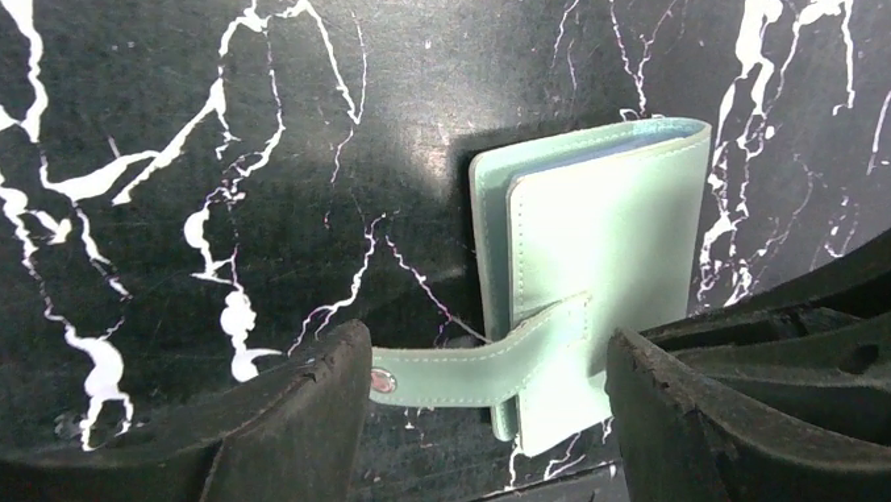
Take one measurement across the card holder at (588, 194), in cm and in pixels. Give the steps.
True size ≈ 10.2 cm
Edges: (489, 407), (641, 120)
Apparent size = sqrt((641 - 489)^2 + (407 - 120)^2) = 325 px
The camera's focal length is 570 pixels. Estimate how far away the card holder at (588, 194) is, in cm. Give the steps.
Depth = focal length * true size / apparent size = 570 * 10.2 / 325 = 17.9 cm
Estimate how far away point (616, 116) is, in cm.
17.8
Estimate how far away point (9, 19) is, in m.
0.109
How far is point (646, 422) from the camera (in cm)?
11.0
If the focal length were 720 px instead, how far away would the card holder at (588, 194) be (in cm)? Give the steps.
Depth = focal length * true size / apparent size = 720 * 10.2 / 325 = 22.6 cm
